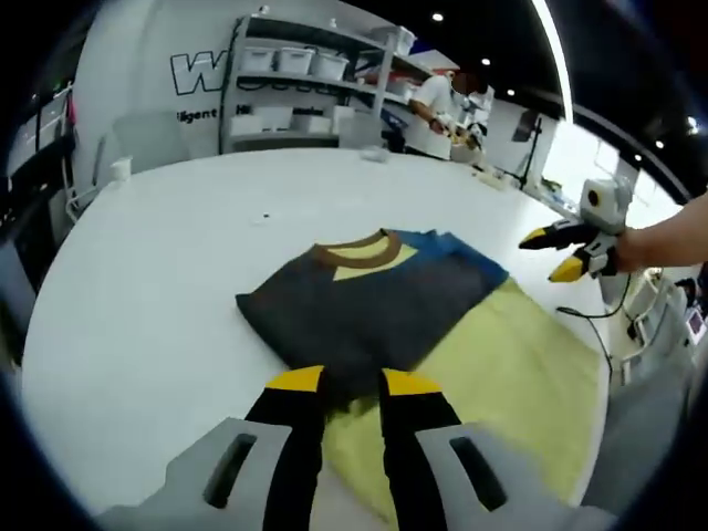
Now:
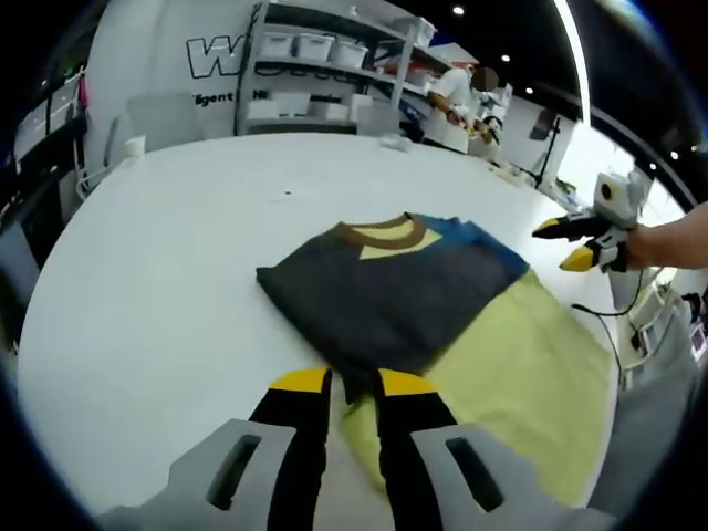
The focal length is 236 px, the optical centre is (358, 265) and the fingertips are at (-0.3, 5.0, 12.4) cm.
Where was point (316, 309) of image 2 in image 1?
[292, 330]
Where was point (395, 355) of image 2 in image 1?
[368, 371]
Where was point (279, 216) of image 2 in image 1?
[257, 239]
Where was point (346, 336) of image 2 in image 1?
[320, 356]
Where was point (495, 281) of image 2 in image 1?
[472, 292]
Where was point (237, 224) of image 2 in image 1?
[218, 249]
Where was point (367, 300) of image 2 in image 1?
[341, 320]
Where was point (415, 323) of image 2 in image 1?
[390, 339]
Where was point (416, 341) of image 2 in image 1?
[390, 357]
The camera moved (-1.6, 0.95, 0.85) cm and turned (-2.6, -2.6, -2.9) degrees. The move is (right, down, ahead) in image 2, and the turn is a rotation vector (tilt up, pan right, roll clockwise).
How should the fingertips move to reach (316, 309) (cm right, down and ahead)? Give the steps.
Match in image 1: (292, 330)
Lens distortion: too large to triangulate
Depth ≈ 18.5 cm
Right of the camera = (x - centre x) · depth / focal length = (316 - 358) · 18.5 / 236 = -3.3 cm
Down from the camera = (y - centre y) · depth / focal length = (309 - 265) · 18.5 / 236 = 3.4 cm
Offset = (right, down, depth) - fingertips = (-3.3, 3.4, 18.5) - (-0.3, 5.0, 12.4) = (-3.0, -1.6, 6.1) cm
Between the fingers? no
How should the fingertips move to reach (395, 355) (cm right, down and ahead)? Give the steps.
Match in image 1: (368, 371)
Lens distortion: too large to triangulate
Depth ≈ 16.0 cm
Right of the camera ≈ 2.7 cm
Down from the camera ≈ 6.5 cm
Offset = (right, down, depth) - fingertips = (2.7, 6.5, 16.0) - (-0.3, 5.0, 12.4) = (3.0, 1.5, 3.6) cm
Between the fingers? no
